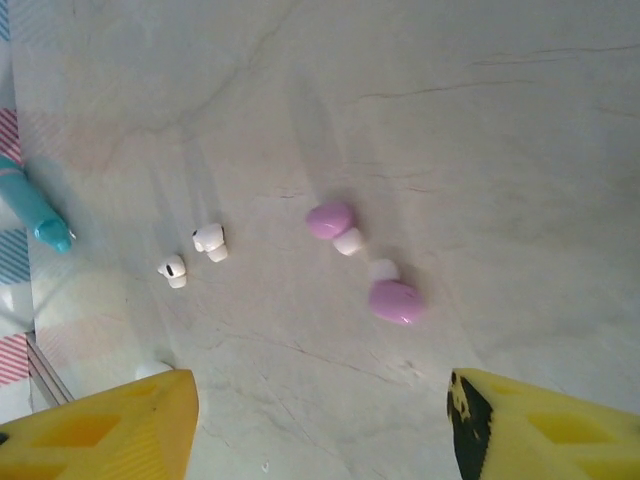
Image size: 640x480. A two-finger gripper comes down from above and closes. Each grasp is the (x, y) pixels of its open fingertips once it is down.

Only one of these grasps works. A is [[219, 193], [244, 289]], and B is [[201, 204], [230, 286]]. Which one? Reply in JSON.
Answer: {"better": "B", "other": "slips"}

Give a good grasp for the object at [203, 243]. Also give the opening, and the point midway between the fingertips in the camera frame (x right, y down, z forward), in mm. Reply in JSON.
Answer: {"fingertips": [[196, 223], [243, 255]], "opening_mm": 49, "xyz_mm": [-58, -2, 236]}

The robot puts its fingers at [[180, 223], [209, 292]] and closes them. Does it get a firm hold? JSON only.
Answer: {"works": false, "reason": "misses"}

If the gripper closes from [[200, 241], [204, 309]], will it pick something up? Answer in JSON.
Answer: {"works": false, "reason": "misses"}

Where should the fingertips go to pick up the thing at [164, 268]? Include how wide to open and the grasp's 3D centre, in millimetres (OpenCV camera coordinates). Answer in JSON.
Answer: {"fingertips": [[178, 238], [183, 302]], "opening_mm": 45, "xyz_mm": [-93, 21, 272]}

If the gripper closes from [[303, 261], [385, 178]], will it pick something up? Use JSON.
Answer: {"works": true}

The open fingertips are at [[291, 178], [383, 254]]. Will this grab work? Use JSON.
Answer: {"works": false, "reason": "slips"}

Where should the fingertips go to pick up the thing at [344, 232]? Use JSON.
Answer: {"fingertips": [[313, 248], [371, 198]]}

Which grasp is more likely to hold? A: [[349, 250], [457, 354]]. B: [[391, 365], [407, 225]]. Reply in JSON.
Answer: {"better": "B", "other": "slips"}

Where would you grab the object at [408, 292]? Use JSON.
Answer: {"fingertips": [[392, 337], [400, 255]]}

